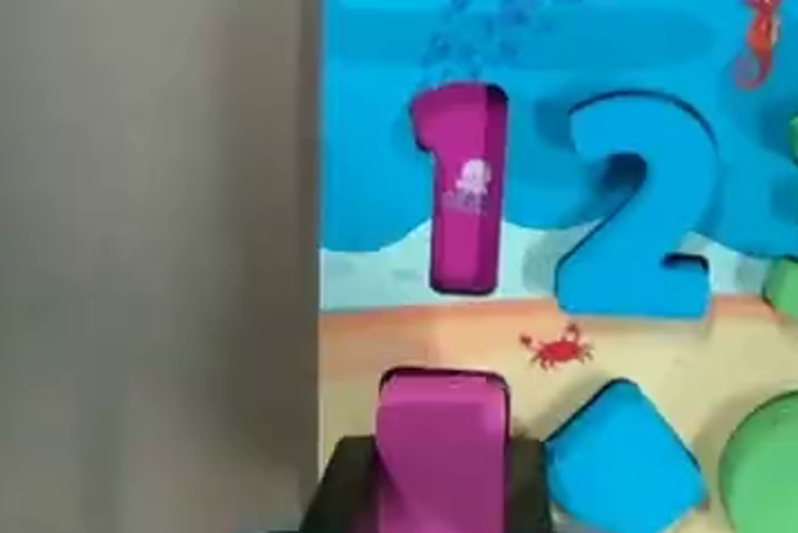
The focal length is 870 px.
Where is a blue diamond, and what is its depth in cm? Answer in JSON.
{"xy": [620, 462], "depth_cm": 16.9}
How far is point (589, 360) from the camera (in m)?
0.170
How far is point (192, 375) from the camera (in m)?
0.177
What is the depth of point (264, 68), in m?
0.166
